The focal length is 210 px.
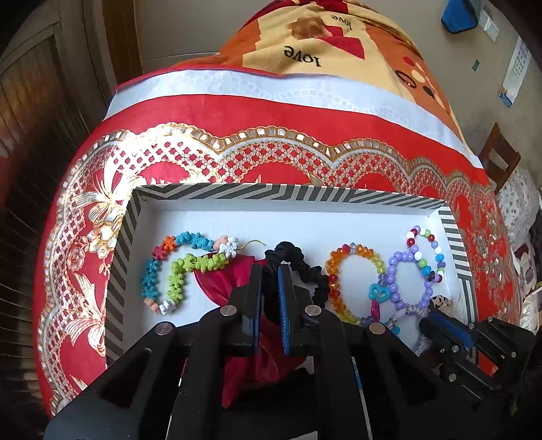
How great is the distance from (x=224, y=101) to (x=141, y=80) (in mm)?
125

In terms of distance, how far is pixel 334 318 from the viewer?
0.070 metres

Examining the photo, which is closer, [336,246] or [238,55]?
[336,246]

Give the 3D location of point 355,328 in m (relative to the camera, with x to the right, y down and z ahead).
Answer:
(0.034, 0.041, 0.069)

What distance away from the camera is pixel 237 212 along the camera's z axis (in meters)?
0.173

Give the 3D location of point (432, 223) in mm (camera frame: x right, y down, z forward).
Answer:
(206, 2, 204)

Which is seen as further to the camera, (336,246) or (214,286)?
(336,246)

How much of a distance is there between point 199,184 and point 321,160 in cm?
11.4

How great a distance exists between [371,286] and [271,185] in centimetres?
11.9

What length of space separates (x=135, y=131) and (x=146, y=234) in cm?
11.2

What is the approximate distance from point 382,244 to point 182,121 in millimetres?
230

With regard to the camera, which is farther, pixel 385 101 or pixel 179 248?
pixel 385 101

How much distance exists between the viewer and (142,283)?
13.2 centimetres

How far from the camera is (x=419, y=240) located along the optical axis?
7.58 inches

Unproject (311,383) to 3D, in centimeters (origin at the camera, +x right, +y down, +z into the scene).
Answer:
(2.8, 10.5, 10.3)

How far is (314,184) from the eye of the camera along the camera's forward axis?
0.182 meters

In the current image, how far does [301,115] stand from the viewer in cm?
19.8

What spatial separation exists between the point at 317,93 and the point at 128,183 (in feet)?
0.733

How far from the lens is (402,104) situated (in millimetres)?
209

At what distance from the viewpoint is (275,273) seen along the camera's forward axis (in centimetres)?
12.5

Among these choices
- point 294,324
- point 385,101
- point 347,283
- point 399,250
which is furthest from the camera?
point 385,101

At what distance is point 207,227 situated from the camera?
0.165 meters

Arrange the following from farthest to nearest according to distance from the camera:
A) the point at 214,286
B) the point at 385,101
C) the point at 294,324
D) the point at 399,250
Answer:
1. the point at 385,101
2. the point at 399,250
3. the point at 214,286
4. the point at 294,324
